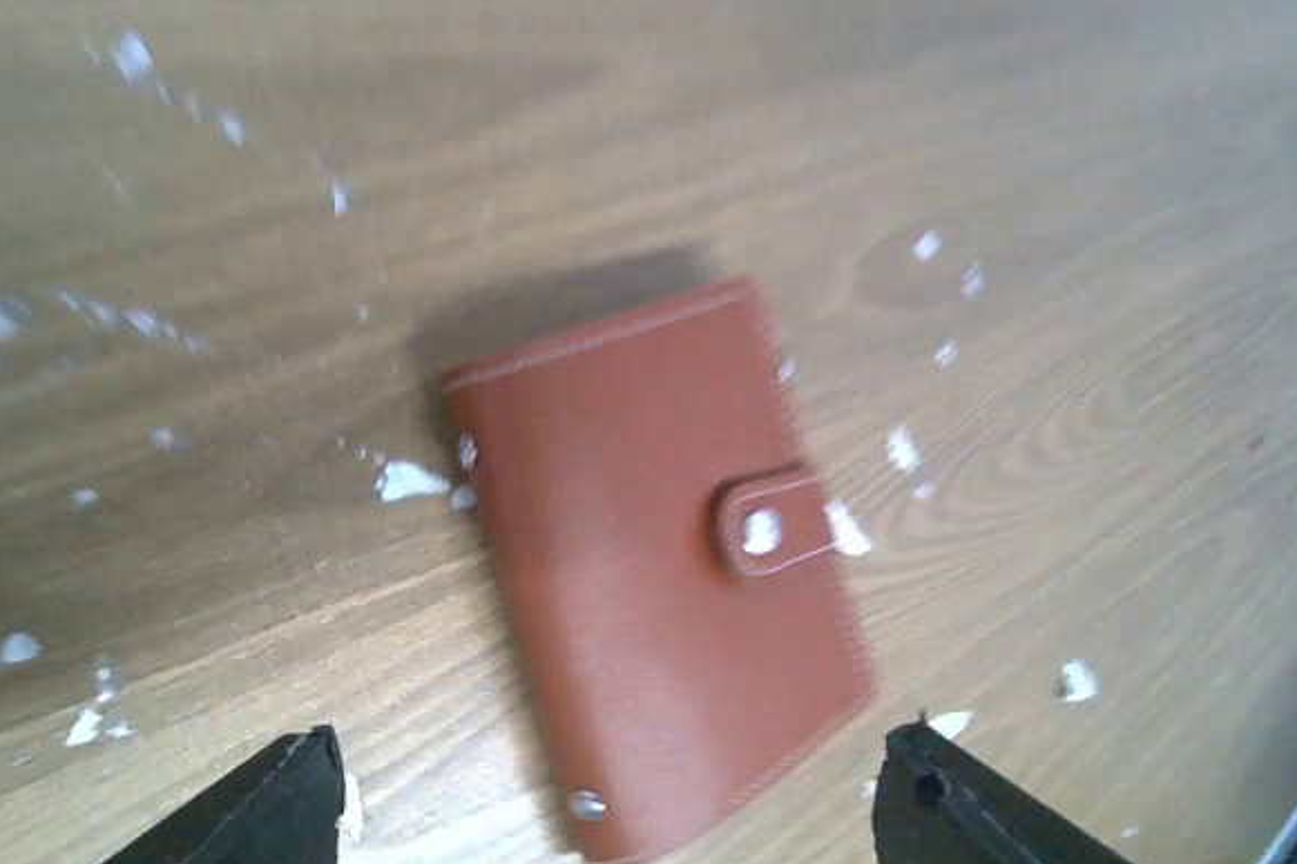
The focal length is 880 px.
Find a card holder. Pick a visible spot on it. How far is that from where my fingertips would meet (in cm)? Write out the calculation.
Where the fingertips would meet: at (606, 785), depth ≈ 9.5 cm
Card holder: at (650, 490), depth ≈ 17.5 cm
Ahead = object depth - fingertip depth = 17.5 - 9.5 = 8.0 cm
Right of the fingertips ≈ 0.9 cm
Down from the fingertips ≈ -3.1 cm
Straight-line distance = sqrt(ahead^2 + right^2 + down^2) = sqrt(8.0^2 + 0.9^2 + (-3.1)^2) = 8.6 cm
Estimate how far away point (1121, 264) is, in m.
0.313
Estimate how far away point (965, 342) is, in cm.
26.2
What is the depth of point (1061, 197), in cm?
29.6
